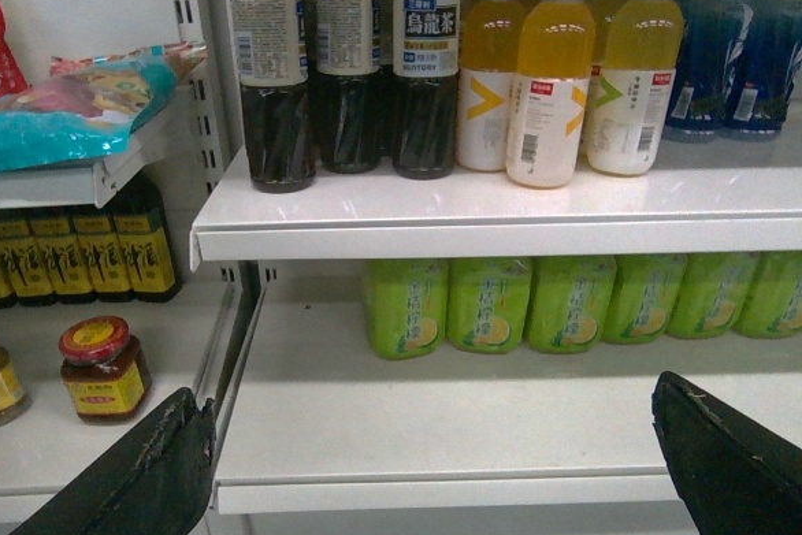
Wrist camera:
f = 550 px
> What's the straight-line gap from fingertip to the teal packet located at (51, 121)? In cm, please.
44.0 cm
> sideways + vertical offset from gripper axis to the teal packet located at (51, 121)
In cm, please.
25.6 cm left and 4.6 cm down
